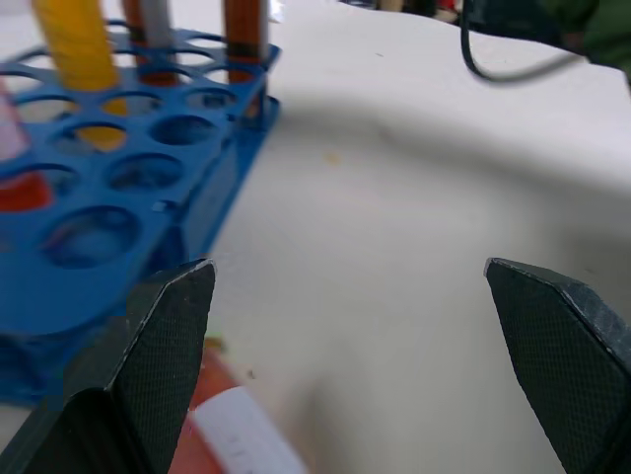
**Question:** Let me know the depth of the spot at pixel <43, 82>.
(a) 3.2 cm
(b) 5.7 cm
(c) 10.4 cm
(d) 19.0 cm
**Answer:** d

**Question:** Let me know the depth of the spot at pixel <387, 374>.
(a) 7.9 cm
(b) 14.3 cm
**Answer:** b

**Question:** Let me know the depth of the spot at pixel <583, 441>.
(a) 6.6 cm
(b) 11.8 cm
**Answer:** a

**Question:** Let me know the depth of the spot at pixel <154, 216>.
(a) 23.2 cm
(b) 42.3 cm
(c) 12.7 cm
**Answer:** c

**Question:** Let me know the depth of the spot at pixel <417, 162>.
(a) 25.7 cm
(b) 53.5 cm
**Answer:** a

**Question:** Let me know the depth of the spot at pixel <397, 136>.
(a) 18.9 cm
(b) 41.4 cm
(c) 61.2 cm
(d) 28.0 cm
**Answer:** d

